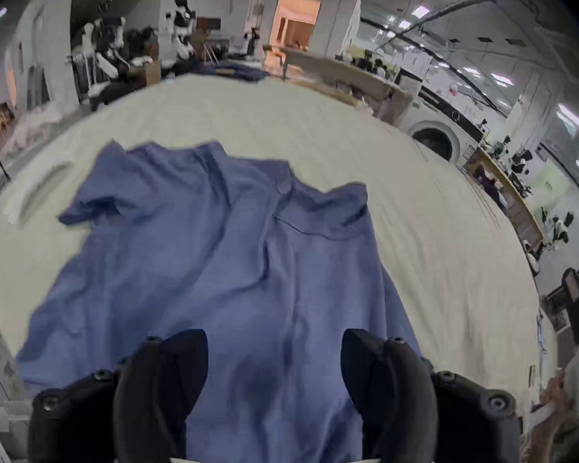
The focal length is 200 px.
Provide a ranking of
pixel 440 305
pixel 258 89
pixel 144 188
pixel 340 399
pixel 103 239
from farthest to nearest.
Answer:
pixel 258 89 → pixel 440 305 → pixel 144 188 → pixel 103 239 → pixel 340 399

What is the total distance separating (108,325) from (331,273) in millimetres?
216

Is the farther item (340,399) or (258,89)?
(258,89)

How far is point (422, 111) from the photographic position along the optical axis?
0.930 metres

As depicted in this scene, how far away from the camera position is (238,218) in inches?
7.64

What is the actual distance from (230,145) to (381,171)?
11.78 inches

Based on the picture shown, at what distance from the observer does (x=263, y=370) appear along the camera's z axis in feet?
0.395

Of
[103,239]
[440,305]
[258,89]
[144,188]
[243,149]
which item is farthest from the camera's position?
[258,89]

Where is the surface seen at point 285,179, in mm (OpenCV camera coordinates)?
(-5, -66, 247)

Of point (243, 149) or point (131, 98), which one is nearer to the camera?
point (243, 149)

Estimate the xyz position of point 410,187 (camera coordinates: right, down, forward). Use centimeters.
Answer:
(26.7, -9.9, 38.9)

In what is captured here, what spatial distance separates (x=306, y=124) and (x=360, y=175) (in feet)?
0.620

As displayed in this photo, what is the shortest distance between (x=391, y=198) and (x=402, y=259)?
0.129 meters

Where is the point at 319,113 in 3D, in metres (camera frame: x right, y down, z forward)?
(0.091, -0.336, 0.511)

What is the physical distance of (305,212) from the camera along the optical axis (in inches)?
9.09

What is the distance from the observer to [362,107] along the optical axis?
1.343 metres

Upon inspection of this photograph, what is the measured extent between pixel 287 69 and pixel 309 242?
5.375 ft

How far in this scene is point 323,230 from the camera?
0.711 feet

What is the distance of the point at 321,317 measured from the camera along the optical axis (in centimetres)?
15.3

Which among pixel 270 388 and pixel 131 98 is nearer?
pixel 270 388

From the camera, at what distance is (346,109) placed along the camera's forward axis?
2.175 ft

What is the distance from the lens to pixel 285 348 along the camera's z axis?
0.134 meters

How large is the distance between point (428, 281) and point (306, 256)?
194mm
